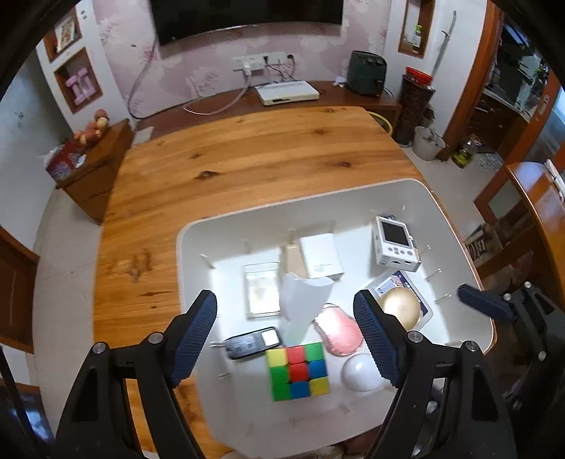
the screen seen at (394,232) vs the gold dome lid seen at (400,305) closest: the gold dome lid
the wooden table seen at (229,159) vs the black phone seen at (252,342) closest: the black phone
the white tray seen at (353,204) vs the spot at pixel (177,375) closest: the spot at pixel (177,375)
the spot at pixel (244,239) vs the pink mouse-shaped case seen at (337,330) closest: the pink mouse-shaped case seen at (337,330)
